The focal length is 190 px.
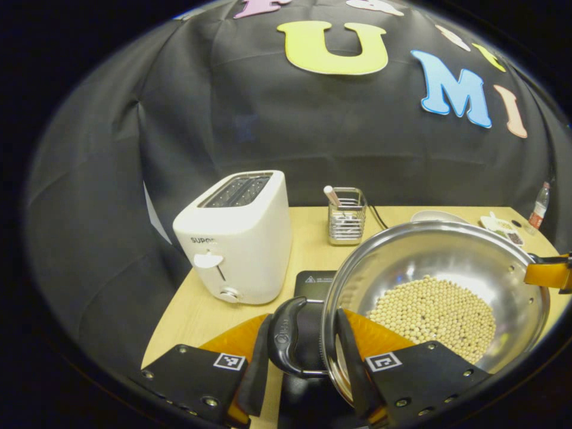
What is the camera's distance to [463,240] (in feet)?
0.584

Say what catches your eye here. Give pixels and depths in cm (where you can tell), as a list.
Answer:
- dark induction cooktop (314, 282): 25.2 cm
- white toaster (236, 238): 18.6 cm
- wire holder (347, 217)
- pot (445, 297): 15.5 cm

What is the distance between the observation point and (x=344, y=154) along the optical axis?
50.7 centimetres

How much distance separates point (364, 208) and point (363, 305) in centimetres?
24.0

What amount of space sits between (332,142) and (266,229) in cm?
39.4

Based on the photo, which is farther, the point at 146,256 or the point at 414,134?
the point at 146,256

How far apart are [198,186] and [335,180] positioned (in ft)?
1.490

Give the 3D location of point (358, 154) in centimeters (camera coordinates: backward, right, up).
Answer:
(-50.2, 20.7, 20.1)

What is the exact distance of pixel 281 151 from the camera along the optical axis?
51.7 centimetres

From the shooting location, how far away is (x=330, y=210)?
38.5 cm

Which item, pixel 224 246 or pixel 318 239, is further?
pixel 318 239

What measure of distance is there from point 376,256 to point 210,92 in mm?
631

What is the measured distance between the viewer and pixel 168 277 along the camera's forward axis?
592 mm

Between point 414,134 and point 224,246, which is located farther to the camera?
point 414,134

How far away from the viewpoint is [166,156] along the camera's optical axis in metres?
0.541

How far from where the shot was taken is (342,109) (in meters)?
0.434

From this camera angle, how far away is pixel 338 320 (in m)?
0.111

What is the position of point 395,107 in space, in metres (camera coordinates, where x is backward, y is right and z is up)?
(-0.405, 0.308, 0.363)
